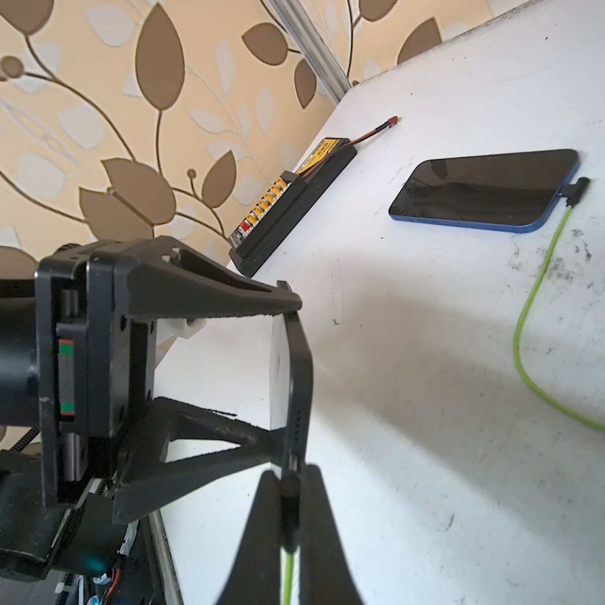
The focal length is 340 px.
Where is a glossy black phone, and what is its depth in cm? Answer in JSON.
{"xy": [481, 192], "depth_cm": 29.5}
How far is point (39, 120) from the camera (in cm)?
51.8
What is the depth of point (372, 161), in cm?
47.3
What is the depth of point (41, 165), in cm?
53.1
